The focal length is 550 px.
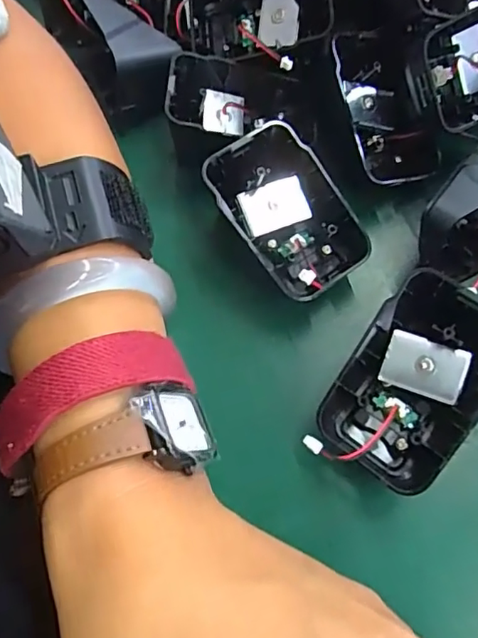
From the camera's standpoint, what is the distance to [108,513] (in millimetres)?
147

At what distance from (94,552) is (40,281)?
7.8cm

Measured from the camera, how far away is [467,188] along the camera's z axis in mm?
208

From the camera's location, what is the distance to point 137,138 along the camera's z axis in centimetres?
26.8

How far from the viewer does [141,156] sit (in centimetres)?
26.7

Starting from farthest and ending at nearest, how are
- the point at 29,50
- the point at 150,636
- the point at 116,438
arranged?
the point at 29,50 → the point at 116,438 → the point at 150,636

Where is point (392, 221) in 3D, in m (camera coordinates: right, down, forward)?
(0.069, -0.045, 0.247)

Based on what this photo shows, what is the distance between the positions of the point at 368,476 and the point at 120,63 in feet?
0.684

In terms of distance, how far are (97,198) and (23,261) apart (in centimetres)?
4.2

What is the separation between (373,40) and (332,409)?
163 millimetres

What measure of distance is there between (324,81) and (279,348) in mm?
127

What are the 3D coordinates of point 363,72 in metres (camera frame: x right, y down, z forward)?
(0.056, -0.111, 0.239)

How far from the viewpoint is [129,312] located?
0.598 feet

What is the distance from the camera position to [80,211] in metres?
0.182

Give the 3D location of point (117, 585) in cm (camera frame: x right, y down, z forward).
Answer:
(-2.9, 6.3, 13.6)

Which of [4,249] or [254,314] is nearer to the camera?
[4,249]

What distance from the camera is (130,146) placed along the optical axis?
10.56 inches

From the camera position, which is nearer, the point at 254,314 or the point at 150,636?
the point at 150,636

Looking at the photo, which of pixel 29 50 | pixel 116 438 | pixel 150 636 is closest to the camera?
pixel 150 636

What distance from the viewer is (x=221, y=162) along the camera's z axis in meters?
0.218

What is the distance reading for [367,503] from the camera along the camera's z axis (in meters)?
0.212

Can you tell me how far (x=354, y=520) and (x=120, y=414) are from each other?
0.344 ft
